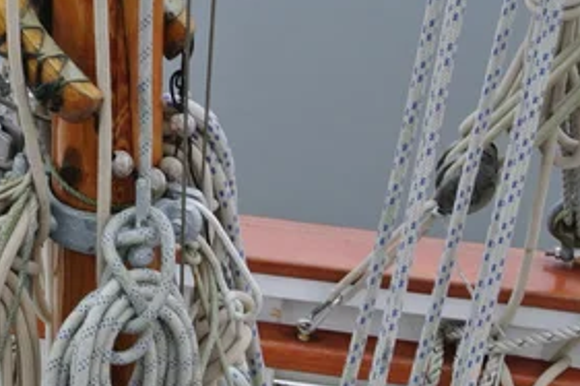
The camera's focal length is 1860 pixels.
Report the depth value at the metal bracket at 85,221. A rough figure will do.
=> The scene depth at the metal bracket at 85,221 is 1.9 m.
